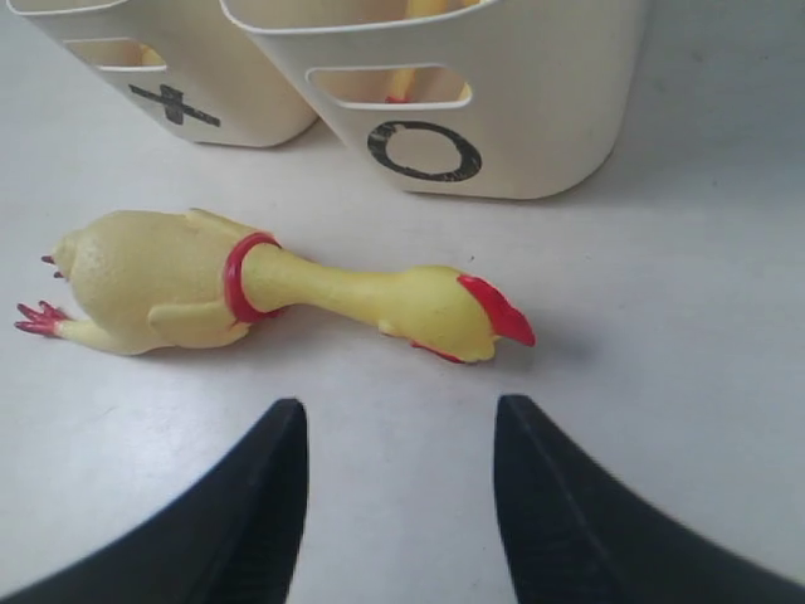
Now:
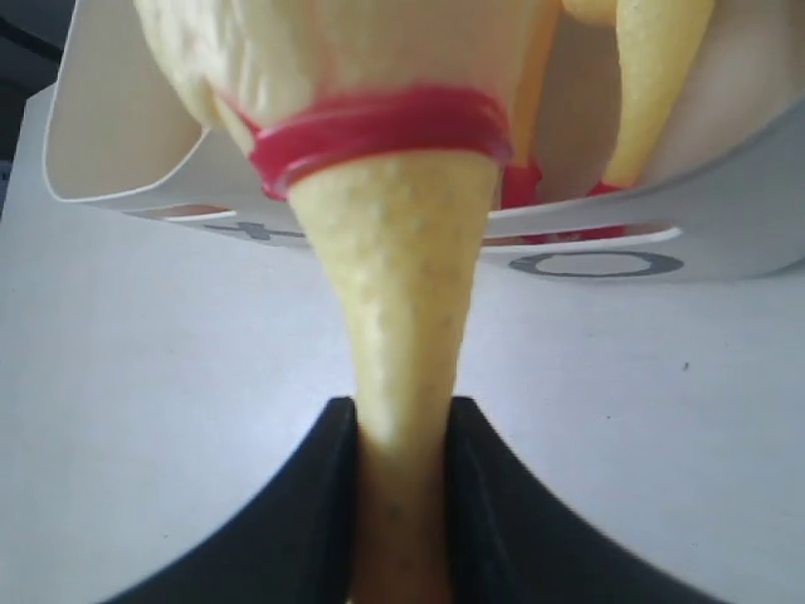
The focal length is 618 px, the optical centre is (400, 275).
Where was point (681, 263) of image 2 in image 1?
[480, 160]
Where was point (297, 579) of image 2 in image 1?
on the gripper
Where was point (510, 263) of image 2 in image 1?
[368, 141]
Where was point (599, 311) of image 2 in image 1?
[425, 218]
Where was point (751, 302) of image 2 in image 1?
[525, 221]
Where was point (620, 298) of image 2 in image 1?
[442, 211]
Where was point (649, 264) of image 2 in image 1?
[460, 158]
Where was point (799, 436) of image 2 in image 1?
[530, 307]
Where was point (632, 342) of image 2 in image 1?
[441, 241]
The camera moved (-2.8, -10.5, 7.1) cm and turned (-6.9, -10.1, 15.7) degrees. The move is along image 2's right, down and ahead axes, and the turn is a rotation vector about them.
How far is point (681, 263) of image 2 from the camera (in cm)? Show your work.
Same point in image 1: (480, 160)
Lens distortion: small
Corrected for the turn = (480, 160) rotated by (6.9, 10.1, -15.7) degrees = (550, 42)
Shift in y = 42 - 263 = -221 px
Pixels from centre = 42 - 275 = -233 px
Depth = (focal length * move down - pixels from centre * move ahead) / shift = (618 * (-10.5) - (-233) * 7.1) / (-221) = (-6489 - (-1654.3)) / (-221) = -4834.7 / (-221) = 21.9 cm
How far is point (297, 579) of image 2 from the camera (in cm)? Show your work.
Same point in image 1: it moves with the camera, so can't triangulate
Depth by eye: about 6.3 cm
